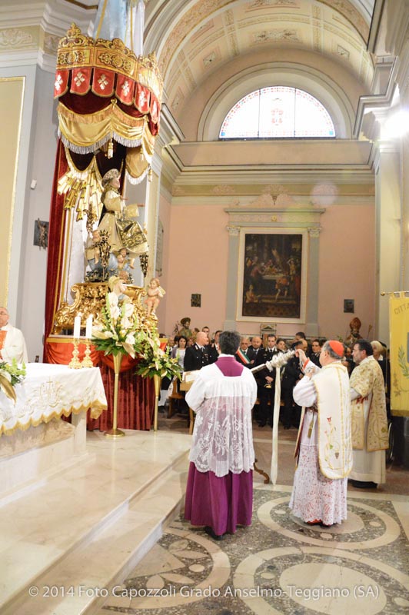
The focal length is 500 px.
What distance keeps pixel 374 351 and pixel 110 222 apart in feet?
12.9

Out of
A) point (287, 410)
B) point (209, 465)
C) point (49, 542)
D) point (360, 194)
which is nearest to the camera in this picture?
point (49, 542)

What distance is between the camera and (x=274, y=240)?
44.6 ft

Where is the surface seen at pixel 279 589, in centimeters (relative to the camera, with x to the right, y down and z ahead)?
(45, 169, 301)

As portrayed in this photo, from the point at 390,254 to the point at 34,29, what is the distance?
7.62 metres

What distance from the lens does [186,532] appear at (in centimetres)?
381

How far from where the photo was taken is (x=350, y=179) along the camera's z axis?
43.8 ft

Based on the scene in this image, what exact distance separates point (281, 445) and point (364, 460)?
6.15ft

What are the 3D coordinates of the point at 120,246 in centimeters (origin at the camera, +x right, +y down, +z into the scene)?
(-119, -86, 708)

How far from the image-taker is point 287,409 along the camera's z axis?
8594 mm

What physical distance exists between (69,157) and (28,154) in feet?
2.93

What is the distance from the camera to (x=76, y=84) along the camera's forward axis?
623 cm

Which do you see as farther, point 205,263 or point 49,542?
point 205,263

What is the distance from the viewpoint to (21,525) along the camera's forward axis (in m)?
3.22

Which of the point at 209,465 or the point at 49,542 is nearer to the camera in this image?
the point at 49,542

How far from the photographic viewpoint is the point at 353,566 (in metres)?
3.35

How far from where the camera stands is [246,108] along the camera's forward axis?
571 inches

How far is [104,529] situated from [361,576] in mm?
1724

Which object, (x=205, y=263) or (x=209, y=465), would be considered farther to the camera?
(x=205, y=263)

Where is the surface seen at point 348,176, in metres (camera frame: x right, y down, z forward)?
(3.83, -3.48, 13.34)

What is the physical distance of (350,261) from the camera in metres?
13.3

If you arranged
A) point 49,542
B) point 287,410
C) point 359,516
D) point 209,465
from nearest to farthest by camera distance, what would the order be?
point 49,542, point 209,465, point 359,516, point 287,410

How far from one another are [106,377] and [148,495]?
88.2 inches
